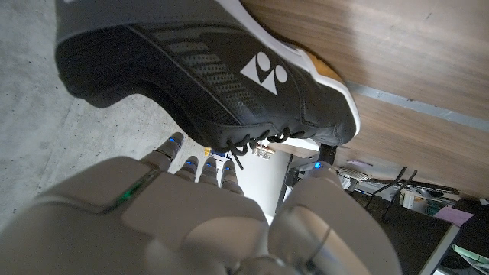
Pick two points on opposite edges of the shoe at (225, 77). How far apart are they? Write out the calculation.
Actual size ≈ 21.8 cm
Endpoints: (60, 77), (340, 77)
Size in the image = 340 − 60 = 280 px
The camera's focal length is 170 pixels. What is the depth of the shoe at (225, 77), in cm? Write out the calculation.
Distance from the camera = focal length × actual size / size in the image = 170 × 21.8 / 280 = 13.2 cm
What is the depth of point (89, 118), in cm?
31.7
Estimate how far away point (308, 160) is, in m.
0.583
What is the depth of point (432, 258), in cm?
48.8
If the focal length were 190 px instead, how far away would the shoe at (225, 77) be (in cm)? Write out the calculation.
Distance from the camera = focal length × actual size / size in the image = 190 × 21.8 / 280 = 14.8 cm
